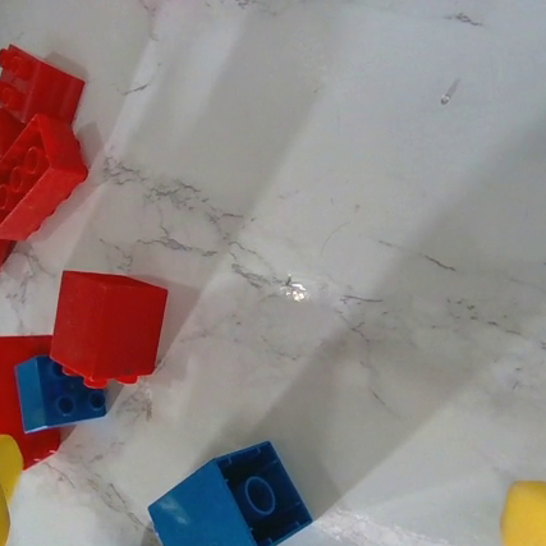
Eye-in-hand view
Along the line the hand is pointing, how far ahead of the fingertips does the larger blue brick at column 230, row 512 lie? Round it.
4cm.
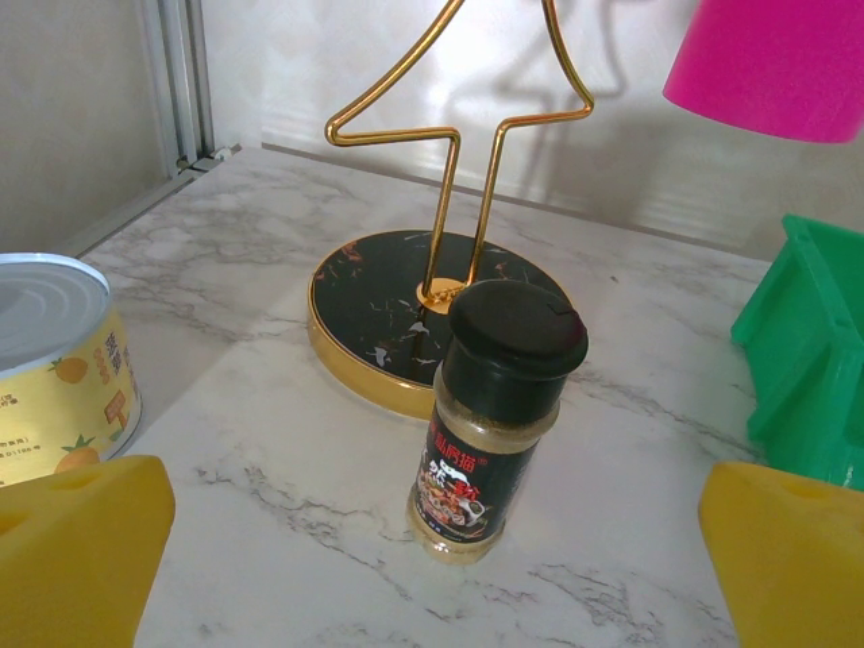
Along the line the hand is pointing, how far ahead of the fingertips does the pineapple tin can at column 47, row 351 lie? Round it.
7cm.
